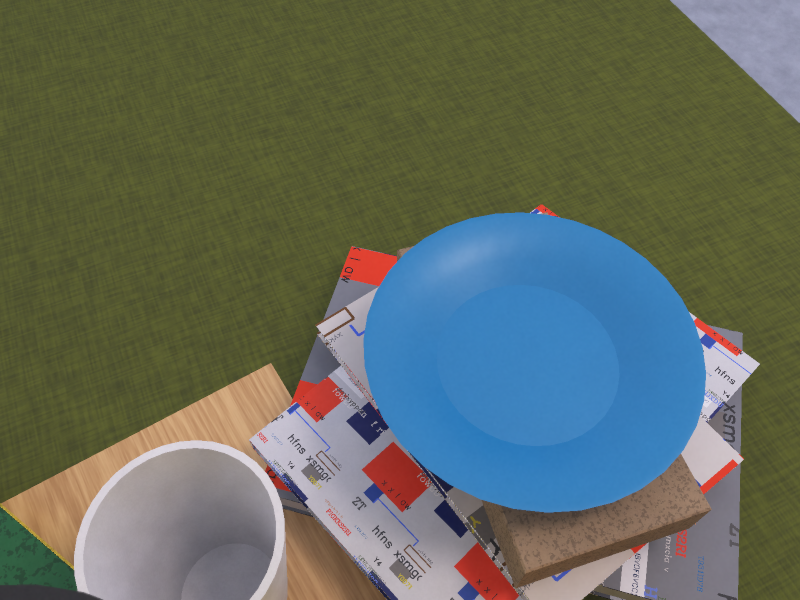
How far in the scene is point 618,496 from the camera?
26.9 centimetres

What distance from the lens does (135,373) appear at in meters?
0.391

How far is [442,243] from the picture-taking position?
0.334m

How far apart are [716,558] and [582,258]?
0.145 m

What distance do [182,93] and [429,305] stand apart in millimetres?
287

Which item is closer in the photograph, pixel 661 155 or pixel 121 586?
pixel 121 586

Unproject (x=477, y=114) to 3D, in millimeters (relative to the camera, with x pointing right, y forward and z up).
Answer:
(53, 500, 127)

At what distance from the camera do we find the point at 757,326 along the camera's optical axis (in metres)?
0.409

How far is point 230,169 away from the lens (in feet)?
1.545

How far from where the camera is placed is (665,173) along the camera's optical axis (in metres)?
0.471

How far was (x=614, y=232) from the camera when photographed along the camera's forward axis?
44.5cm

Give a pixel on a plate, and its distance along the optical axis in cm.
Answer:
[534,362], 31.6 cm

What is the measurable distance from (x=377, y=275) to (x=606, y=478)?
17.6 cm

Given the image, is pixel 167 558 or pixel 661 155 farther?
pixel 661 155

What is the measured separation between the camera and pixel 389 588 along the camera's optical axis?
0.998 ft

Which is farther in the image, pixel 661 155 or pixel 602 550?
pixel 661 155

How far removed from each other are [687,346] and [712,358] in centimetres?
6.9

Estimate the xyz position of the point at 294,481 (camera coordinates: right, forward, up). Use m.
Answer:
(-0.047, 0.329, -0.082)
